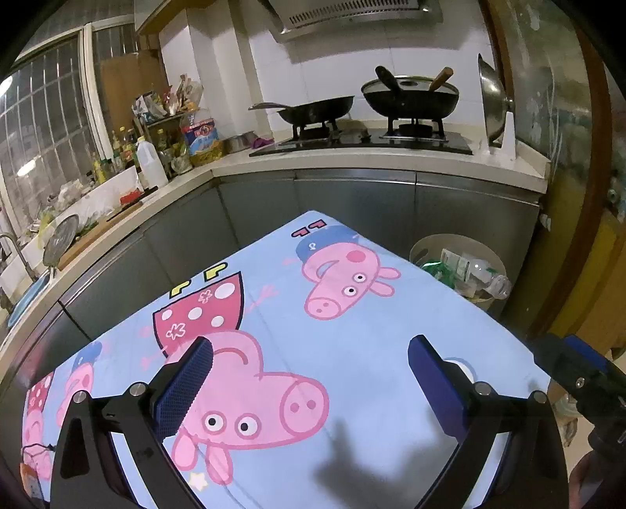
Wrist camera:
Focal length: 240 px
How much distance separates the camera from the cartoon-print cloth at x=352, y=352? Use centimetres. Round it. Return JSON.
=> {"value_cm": 30}
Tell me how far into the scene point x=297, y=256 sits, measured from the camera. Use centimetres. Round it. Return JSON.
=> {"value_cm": 47}
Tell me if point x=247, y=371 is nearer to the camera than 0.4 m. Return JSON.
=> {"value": true}
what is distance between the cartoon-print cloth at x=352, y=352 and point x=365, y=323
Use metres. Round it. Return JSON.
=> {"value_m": 0.05}
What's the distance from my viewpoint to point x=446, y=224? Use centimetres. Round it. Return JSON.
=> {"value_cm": 58}
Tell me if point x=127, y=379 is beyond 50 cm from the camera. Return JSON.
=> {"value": false}
